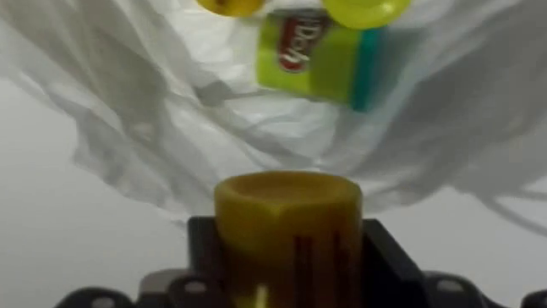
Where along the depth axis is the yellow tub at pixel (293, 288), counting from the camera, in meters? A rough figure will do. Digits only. 0.14
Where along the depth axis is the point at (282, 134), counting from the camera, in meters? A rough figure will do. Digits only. 0.35
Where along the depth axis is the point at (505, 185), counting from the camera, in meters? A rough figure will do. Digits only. 0.42
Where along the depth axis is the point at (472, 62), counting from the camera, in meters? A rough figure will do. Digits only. 0.33
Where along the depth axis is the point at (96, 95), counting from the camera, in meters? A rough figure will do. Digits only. 0.28
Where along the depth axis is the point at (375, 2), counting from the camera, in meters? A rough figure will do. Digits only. 0.27
